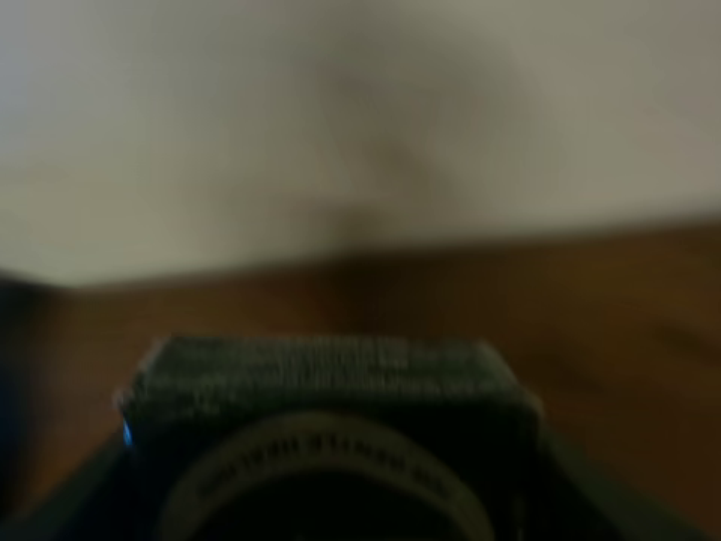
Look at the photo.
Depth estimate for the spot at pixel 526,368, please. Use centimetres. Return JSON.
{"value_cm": 28.3}

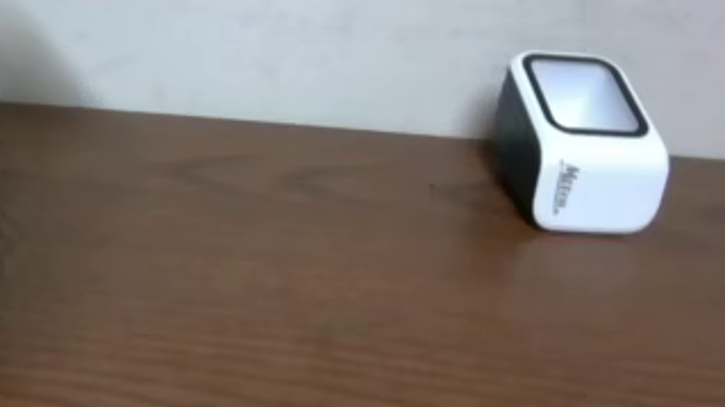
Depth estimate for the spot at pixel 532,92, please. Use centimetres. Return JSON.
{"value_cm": 53.4}

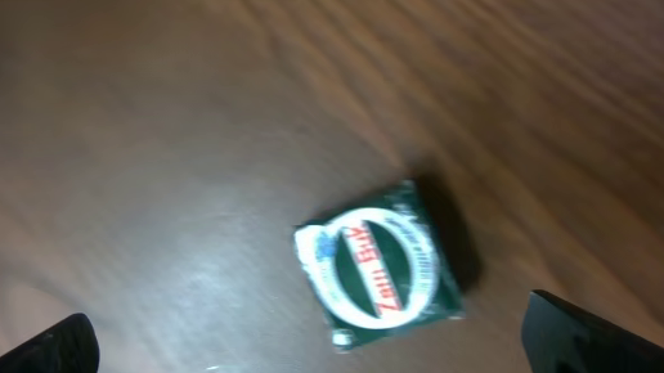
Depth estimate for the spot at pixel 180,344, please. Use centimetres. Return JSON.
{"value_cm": 23.5}

